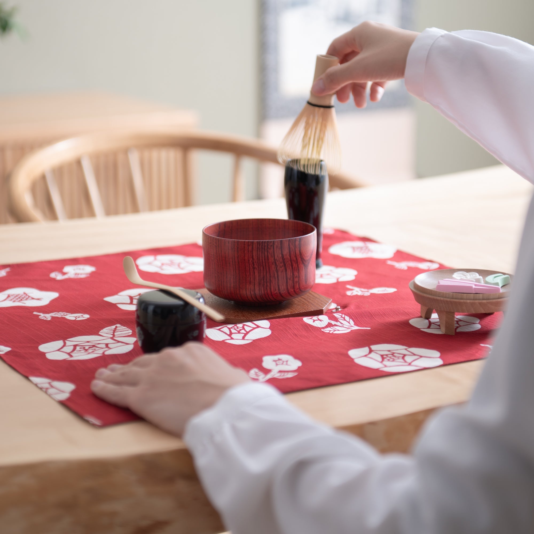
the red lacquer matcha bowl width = 11.1 cm
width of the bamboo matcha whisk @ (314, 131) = 5.4 cm
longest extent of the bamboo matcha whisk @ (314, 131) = 13.5 cm
